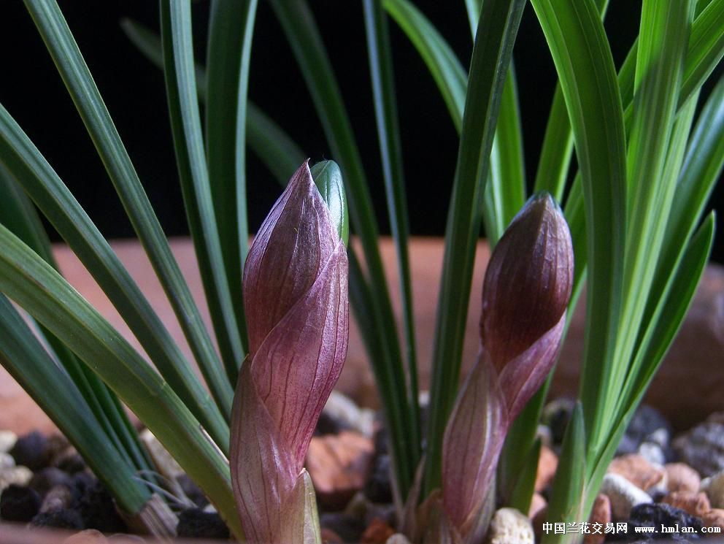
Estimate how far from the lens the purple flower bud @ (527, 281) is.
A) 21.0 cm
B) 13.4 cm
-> B) 13.4 cm
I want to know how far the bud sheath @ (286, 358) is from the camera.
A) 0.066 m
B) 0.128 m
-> B) 0.128 m
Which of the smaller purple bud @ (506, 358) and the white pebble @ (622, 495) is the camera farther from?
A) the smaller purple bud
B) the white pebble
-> B) the white pebble
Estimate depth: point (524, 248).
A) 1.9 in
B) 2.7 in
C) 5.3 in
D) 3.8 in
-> C) 5.3 in
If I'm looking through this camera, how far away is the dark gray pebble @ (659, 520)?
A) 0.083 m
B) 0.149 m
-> B) 0.149 m
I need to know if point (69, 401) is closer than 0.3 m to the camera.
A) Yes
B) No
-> A) Yes
